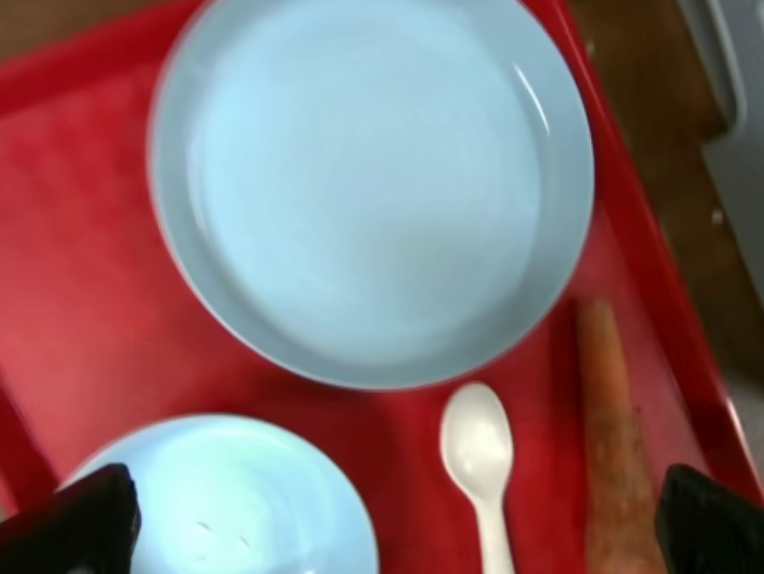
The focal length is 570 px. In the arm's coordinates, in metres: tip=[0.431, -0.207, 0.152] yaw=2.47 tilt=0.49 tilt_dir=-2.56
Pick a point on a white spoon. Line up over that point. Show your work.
White spoon: pixel (477, 442)
Going straight down, the gripper lands at: (343, 378)
Gap right in the image ≈ 0.061 m
Gap up in the image ≈ -0.032 m
Image right, in the arm's axes = (cos(yaw), sin(yaw)) = (cos(2.47), sin(2.47)) = (-0.783, 0.622)
Image up, in the arm's axes = (-sin(yaw), cos(yaw)) = (-0.622, -0.783)
Move = gap right × image right + gap up × image up = 0.061 × (-0.783, 0.622) + (-0.032) × (-0.622, -0.783) = (-0.028, 0.063) m
Goal = tip + move = (0.431, -0.207) + (-0.028, 0.063) = (0.403, -0.144) m
Distance to move = √((-0.028)² + 0.063²) = 0.069 m
Lined up already (within 0.02 m)? 0.069 ≥ 0.02, so no
